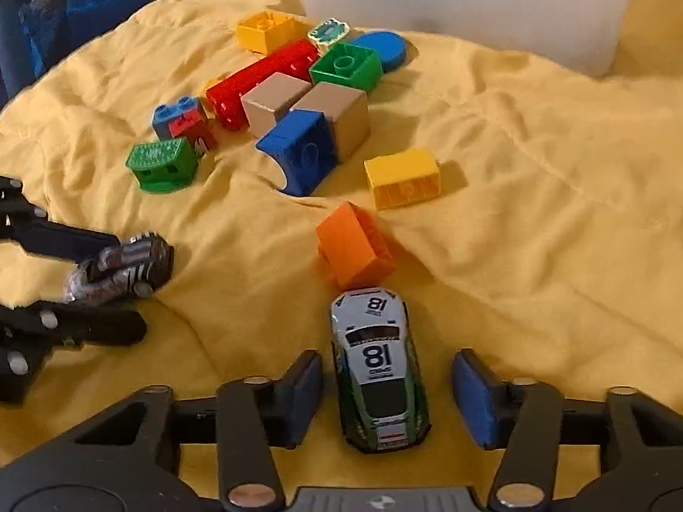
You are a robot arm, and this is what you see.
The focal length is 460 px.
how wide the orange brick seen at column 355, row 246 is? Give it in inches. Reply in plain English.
From the image, the width of the orange brick seen at column 355, row 246 is estimated at 0.9 in.
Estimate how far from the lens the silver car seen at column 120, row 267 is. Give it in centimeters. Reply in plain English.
In camera coordinates, the silver car seen at column 120, row 267 has a depth of 17.4 cm.
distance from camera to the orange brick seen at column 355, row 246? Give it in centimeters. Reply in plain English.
The depth of the orange brick seen at column 355, row 246 is 17.4 cm.
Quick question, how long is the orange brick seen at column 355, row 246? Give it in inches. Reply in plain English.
The estimate for the length of the orange brick seen at column 355, row 246 is 1.4 in.
